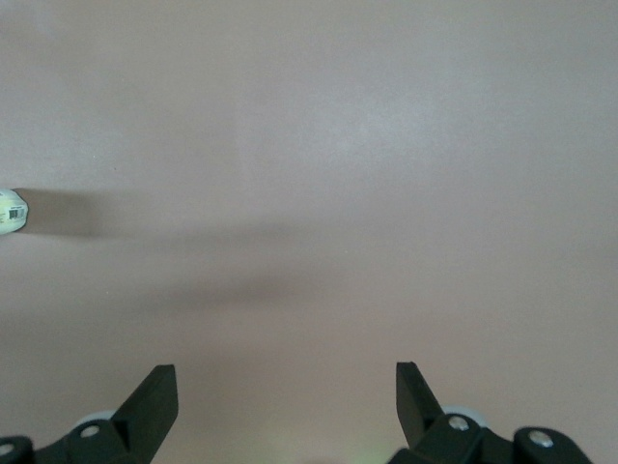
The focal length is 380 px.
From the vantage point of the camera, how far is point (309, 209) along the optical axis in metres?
0.607

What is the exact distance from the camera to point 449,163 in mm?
592

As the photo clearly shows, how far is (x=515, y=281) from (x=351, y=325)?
0.286m

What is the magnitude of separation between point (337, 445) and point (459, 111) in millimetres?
615

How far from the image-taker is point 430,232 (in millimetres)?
612

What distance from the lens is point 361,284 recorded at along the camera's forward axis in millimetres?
629

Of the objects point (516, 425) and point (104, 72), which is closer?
point (104, 72)

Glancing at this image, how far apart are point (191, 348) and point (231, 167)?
1.053 feet

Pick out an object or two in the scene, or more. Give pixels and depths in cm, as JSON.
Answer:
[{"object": "can", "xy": [12, 212], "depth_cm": 56.5}]

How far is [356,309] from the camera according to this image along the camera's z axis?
63.6cm

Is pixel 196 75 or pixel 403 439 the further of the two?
pixel 403 439

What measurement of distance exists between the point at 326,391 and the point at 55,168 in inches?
23.17

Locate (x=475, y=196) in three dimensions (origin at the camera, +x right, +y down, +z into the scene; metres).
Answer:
(0.265, -0.059, 0.601)

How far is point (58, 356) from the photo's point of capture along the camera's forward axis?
65.5 centimetres

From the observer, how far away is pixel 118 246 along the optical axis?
62.0cm

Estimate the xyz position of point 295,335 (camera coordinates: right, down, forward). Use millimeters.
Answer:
(-26, 177, 646)

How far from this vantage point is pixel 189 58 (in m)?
0.567

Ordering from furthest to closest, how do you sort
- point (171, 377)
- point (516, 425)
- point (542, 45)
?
point (516, 425)
point (542, 45)
point (171, 377)
